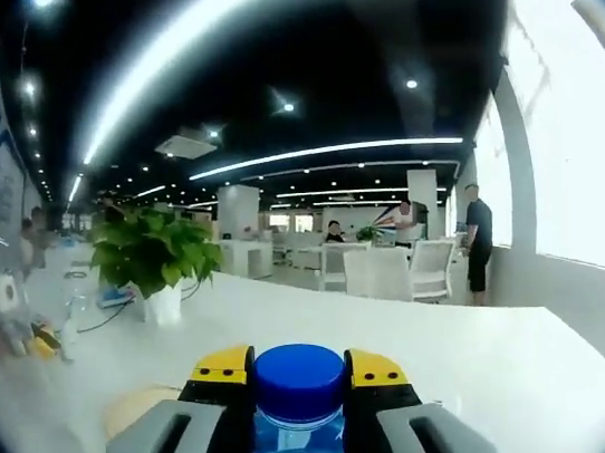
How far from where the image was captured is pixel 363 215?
534.9cm

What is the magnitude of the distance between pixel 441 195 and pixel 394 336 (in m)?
5.692

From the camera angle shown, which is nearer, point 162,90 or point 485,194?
point 162,90

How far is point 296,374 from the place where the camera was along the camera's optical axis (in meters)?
0.074

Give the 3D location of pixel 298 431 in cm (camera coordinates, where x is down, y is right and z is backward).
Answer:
(8.9, -0.2, -7.4)

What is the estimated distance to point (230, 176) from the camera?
5.286m

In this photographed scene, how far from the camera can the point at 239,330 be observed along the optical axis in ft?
1.840

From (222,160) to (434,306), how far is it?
4.711 m

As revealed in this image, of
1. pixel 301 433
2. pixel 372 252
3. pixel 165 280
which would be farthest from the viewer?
pixel 372 252

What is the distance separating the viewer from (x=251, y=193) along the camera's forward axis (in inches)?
214.98

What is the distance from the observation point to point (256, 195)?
17.929ft

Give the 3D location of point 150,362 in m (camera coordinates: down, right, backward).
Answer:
(0.266, -0.304, -0.338)

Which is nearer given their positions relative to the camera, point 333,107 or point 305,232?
point 333,107

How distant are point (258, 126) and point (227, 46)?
1709mm

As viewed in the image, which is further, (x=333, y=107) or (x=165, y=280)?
(x=333, y=107)

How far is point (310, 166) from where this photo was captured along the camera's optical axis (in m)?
5.001

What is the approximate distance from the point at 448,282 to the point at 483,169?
2.460 meters

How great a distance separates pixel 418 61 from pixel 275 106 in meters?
2.047

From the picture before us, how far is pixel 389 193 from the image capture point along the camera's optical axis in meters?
5.333

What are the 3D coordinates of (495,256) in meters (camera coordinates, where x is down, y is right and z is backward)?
(0.356, 2.512, -2.305)

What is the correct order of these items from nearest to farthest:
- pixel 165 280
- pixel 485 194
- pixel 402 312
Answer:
pixel 165 280 < pixel 402 312 < pixel 485 194

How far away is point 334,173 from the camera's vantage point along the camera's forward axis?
5433 millimetres

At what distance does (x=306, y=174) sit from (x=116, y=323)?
5292mm
